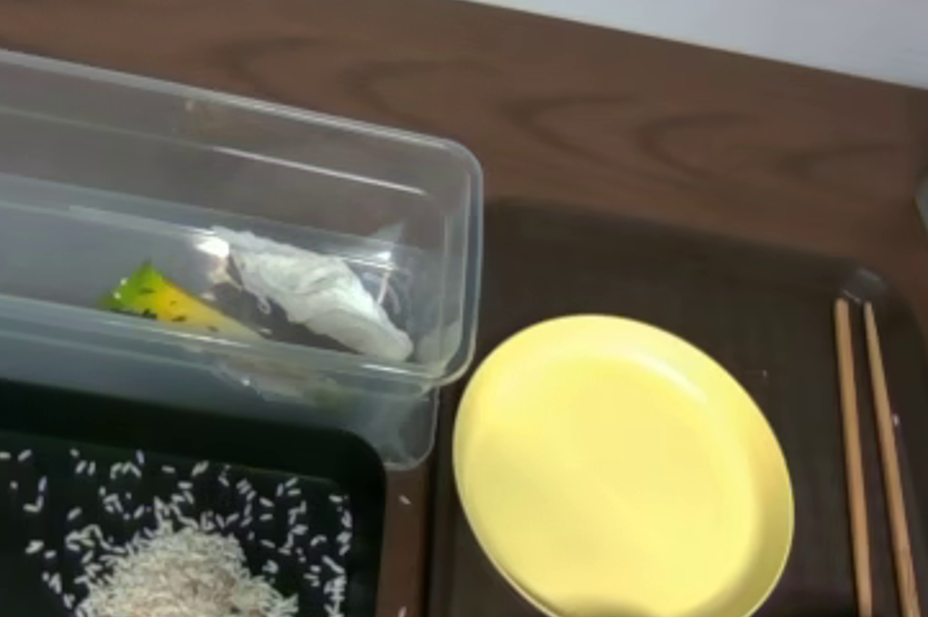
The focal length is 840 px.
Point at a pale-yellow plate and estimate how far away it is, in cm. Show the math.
Pixel: (625, 492)
Endpoints: (456, 480), (787, 480)
Span in pixels = 787 - 456 = 331 px
True span ≈ 18.1 cm
Distance = focal length × true span / span in pixels = 840 × 18.1 / 331 = 45.9 cm
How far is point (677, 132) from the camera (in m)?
0.569
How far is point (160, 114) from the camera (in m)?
0.399
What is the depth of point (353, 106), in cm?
53.4
